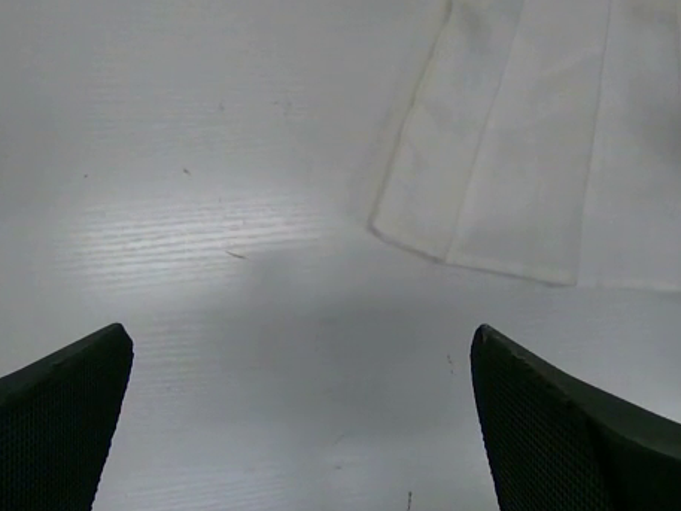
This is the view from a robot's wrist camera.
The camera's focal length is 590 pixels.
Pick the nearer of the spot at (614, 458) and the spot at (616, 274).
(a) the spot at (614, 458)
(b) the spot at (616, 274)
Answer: (a)
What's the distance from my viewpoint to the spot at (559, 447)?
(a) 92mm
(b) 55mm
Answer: (a)
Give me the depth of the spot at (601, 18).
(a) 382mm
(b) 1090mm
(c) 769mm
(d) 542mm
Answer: (a)
